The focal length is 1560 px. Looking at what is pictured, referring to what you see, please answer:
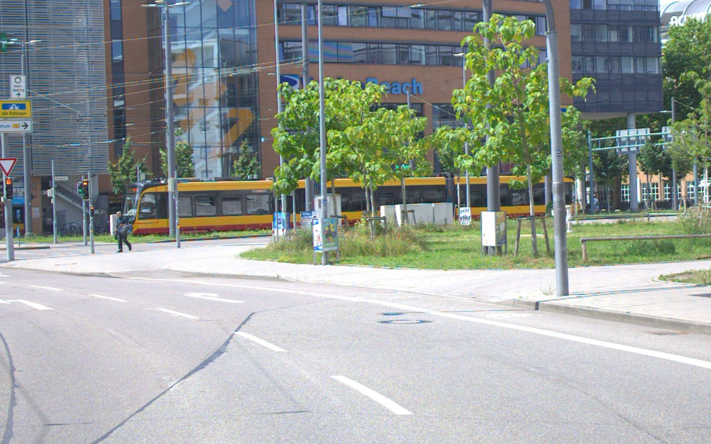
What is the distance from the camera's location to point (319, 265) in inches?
1685

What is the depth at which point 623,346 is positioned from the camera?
1804 centimetres

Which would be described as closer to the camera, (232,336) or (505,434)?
(505,434)

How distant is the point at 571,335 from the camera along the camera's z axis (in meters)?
19.7

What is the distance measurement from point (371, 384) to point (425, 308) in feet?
37.9

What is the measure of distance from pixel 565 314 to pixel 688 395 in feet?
35.5

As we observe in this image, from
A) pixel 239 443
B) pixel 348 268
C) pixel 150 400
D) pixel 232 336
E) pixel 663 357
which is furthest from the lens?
pixel 348 268

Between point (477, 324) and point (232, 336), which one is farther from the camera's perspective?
point (477, 324)

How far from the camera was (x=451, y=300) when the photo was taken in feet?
91.1

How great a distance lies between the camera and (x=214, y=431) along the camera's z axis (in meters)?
11.3

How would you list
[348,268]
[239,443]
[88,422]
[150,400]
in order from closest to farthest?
1. [239,443]
2. [88,422]
3. [150,400]
4. [348,268]

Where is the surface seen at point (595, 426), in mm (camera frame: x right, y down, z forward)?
(1745, 1478, 11263)

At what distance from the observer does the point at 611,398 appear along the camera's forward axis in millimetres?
12906

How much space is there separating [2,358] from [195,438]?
22.8ft

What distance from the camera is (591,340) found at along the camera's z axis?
18830 millimetres

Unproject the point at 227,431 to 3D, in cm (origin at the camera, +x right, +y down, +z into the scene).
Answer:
(-92, 150, 1121)

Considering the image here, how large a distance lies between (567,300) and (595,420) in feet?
44.4

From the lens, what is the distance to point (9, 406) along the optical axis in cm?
1285

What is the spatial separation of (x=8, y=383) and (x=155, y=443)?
4.48 m

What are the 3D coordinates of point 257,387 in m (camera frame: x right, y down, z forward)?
(-0.89, 1.49, 14.07)

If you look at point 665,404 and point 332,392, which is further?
point 332,392

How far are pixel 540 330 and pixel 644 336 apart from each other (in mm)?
1639

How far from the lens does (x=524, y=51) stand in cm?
3655
